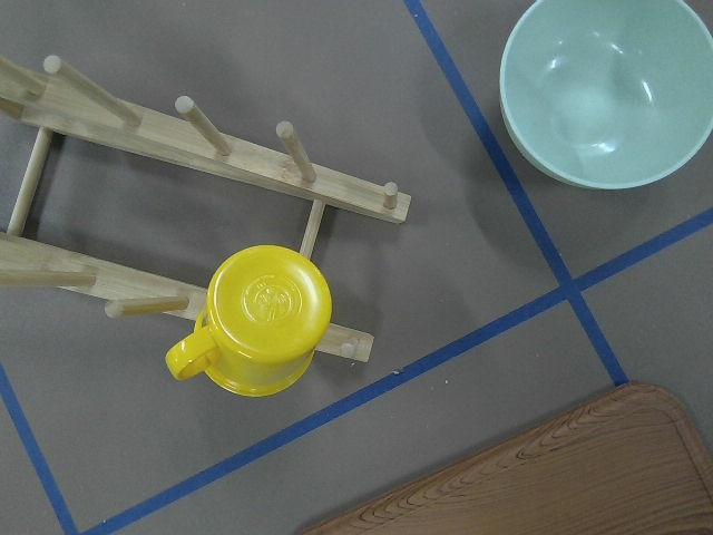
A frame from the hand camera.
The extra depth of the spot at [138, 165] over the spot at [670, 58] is 0.056 m.
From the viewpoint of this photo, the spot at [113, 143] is 0.372 m away.
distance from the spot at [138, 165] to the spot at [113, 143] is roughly 0.023 m
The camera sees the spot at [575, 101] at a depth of 0.362 m.
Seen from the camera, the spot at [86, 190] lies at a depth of 0.388 m.
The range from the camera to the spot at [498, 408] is 0.364 m.
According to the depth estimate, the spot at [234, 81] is 0.386 m from the camera.
